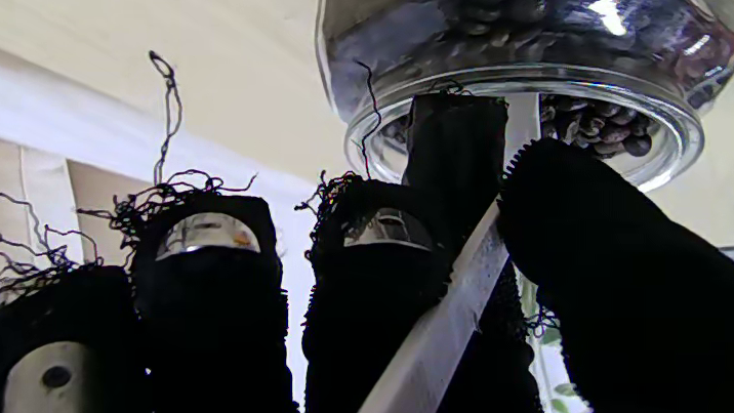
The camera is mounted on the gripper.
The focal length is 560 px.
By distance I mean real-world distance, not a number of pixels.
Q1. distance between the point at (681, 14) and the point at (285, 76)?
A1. 30.5 cm

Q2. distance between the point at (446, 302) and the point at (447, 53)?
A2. 7.3 cm

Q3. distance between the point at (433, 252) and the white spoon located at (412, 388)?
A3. 1.9 cm

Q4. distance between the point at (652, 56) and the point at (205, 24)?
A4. 28.0 cm

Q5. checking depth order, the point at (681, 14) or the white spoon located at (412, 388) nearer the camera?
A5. the white spoon located at (412, 388)

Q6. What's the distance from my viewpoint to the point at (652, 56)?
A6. 13.4 cm

